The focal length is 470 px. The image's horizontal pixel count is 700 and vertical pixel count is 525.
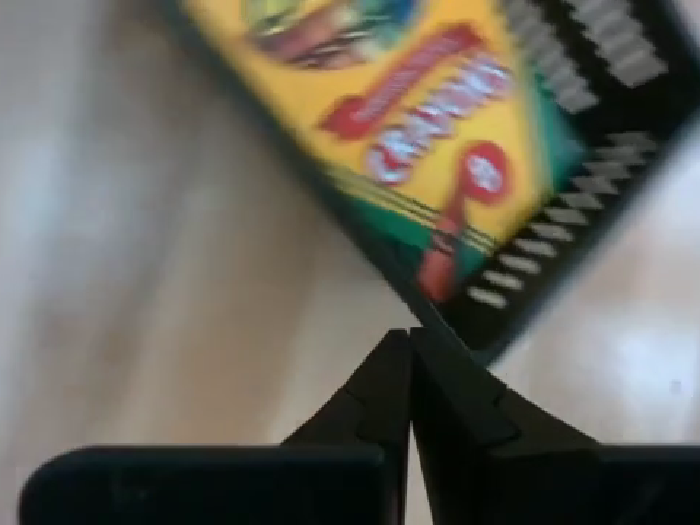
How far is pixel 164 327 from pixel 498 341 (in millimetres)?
96

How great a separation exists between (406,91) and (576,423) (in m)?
0.15

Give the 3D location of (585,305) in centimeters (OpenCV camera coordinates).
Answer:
(9.4, 1.7, 18.4)

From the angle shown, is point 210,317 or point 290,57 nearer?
point 290,57

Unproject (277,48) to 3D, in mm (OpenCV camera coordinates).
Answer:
(-18, -53, 118)

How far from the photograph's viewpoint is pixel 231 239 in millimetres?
148

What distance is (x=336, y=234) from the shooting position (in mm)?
157

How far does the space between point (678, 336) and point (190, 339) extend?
0.20 metres

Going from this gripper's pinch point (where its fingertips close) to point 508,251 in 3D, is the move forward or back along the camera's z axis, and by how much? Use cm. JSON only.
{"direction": "forward", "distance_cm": 2.5}

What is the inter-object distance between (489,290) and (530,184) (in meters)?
0.04

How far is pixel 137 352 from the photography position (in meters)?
0.14

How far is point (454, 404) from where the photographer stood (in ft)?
0.23

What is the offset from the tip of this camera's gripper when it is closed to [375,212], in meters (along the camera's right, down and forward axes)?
(-0.008, -0.033, 0.016)

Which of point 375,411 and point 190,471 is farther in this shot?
point 375,411

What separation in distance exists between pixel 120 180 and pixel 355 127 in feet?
0.23

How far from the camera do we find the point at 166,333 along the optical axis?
14.3 centimetres

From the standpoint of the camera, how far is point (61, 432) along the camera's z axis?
0.14 metres

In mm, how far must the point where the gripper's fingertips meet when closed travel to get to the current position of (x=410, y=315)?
56

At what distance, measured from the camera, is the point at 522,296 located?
124 mm

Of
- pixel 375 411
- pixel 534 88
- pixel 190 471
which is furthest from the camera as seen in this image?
pixel 534 88

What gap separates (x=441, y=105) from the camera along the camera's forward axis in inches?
5.08

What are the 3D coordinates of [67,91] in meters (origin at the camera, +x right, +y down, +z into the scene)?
(-0.079, -0.048, 0.135)

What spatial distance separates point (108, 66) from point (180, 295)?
0.226ft

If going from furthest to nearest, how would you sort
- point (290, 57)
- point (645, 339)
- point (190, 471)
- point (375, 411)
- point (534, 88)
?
point (645, 339) > point (534, 88) > point (290, 57) > point (375, 411) > point (190, 471)

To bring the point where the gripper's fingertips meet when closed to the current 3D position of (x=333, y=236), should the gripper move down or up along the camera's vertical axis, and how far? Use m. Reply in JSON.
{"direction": "up", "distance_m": 0.029}

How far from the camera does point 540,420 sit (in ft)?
0.21

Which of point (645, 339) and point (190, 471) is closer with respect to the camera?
point (190, 471)
